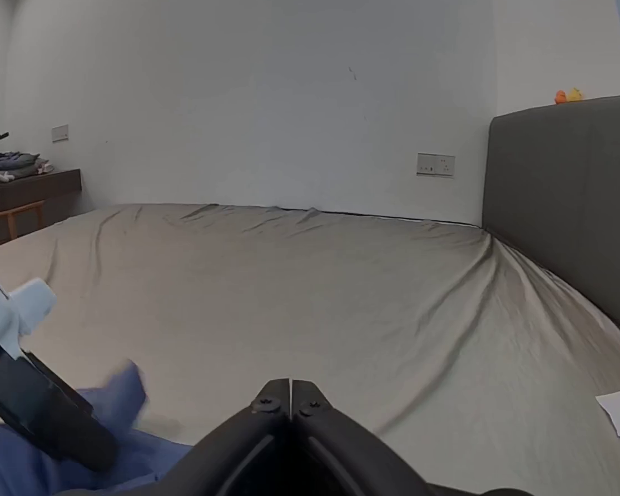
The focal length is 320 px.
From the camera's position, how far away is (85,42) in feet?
4.35

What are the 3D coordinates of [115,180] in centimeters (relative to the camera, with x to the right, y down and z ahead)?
(-112.5, -39.7, 157.8)

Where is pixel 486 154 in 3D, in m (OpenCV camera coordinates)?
(0.826, -0.432, 1.293)

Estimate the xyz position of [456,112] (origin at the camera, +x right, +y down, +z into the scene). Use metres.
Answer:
(0.671, -0.615, 1.260)

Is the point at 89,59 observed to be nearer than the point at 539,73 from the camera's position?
No

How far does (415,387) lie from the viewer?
0.39 meters

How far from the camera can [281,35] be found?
125.2 cm

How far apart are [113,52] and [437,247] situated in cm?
192.2

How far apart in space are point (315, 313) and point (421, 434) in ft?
1.03

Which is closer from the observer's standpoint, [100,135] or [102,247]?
[102,247]

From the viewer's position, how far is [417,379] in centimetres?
40.3

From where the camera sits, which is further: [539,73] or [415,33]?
[415,33]

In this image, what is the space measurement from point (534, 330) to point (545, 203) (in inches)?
20.54

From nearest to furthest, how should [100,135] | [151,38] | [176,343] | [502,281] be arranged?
[176,343]
[502,281]
[151,38]
[100,135]

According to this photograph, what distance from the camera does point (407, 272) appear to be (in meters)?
0.78

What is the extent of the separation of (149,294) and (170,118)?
3.862 ft

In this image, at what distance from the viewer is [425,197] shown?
1.40 meters

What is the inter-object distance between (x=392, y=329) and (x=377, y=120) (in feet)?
3.55

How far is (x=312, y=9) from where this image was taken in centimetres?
119.5

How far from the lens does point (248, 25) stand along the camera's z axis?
1249 millimetres

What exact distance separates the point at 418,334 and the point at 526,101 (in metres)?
1.06

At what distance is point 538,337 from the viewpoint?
0.48 meters

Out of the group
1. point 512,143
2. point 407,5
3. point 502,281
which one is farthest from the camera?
point 407,5
